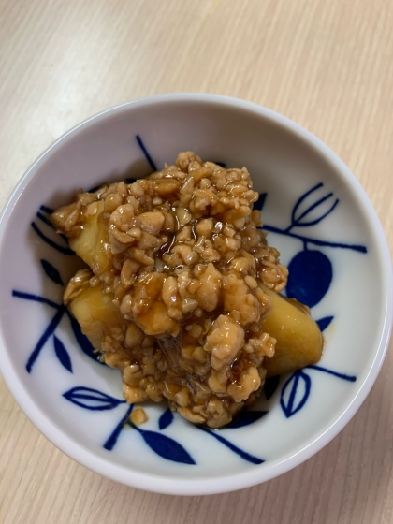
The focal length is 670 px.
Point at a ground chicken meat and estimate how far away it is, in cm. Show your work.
Location: (182, 284)
Endpoints: (154, 172), (216, 427)
Size in pixels = √((216 - 154)² + (427 - 172)²) = 262 px
True size ≈ 7.9 cm
Distance = focal length · true size / size in pixels = 670 · 7.9 / 262 = 20.2 cm
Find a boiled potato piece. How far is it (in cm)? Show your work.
Location: (290, 336)
Endpoints: (260, 283), (298, 369)
Size in pixels = √((298 - 260)² + (369 - 283)²) = 94 px
True size ≈ 2.9 cm
Distance = focal length · true size / size in pixels = 670 · 2.9 / 94 = 20.7 cm
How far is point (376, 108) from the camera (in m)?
0.277
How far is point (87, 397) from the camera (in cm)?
21.0
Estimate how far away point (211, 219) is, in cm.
20.6
